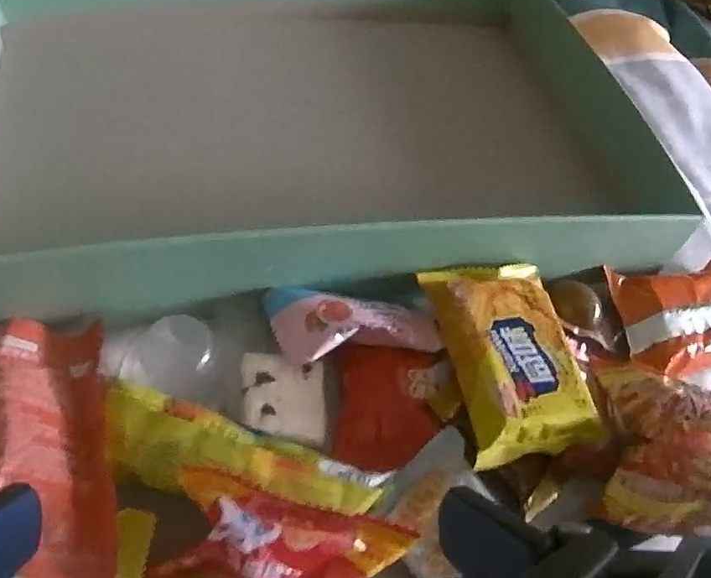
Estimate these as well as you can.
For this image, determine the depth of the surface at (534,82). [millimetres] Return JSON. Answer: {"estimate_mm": 421}
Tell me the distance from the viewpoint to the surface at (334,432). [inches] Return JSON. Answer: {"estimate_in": 9.7}
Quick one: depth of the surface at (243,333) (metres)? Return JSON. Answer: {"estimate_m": 0.257}
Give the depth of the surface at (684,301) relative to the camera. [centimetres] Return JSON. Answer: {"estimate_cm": 31.1}
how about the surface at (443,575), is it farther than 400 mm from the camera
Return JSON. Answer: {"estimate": false}
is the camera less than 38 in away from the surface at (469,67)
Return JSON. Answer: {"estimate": true}
